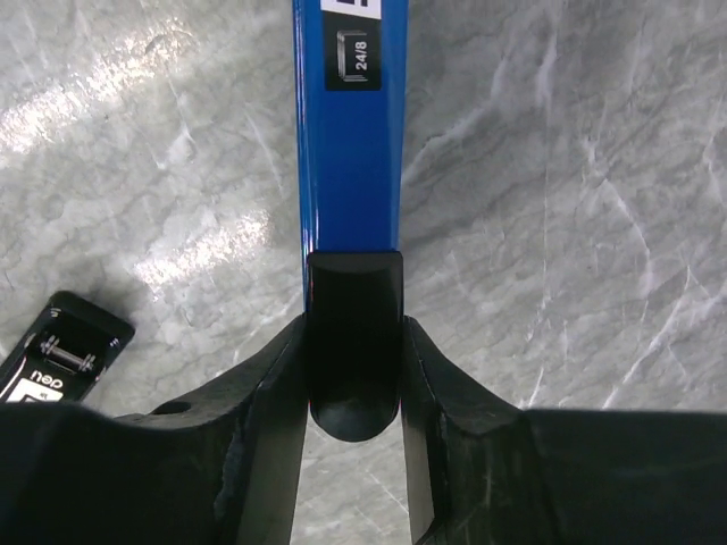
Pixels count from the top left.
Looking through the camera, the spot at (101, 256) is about 163 mm away.
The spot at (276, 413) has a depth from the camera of 74 mm.
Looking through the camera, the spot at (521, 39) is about 139 mm away.
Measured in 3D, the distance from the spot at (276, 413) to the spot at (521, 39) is 132 mm.
